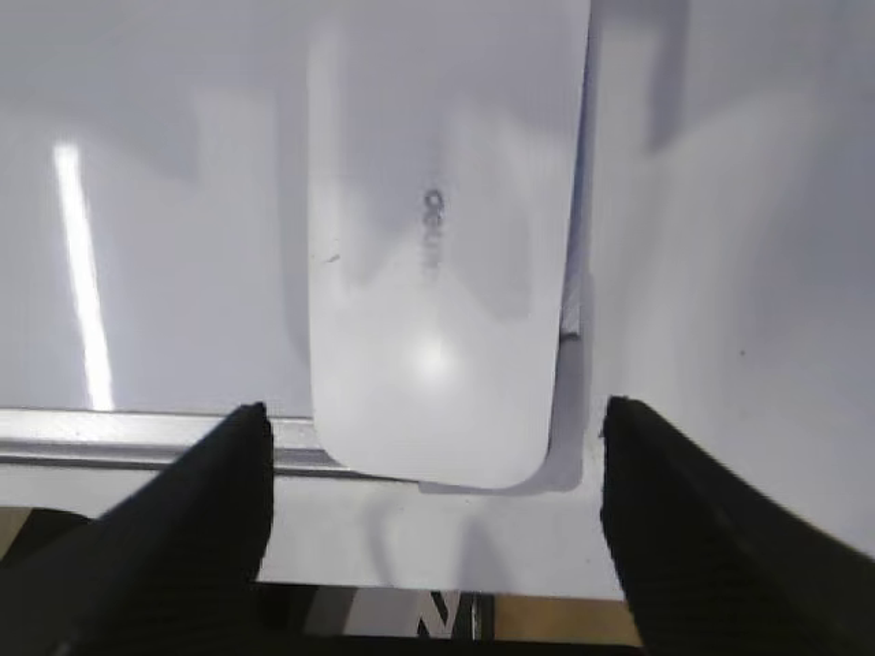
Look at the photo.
- Quick sanity check: is the board @ [151, 205] closer than 0.07 metres to the end effector tips? (yes/no)
- no
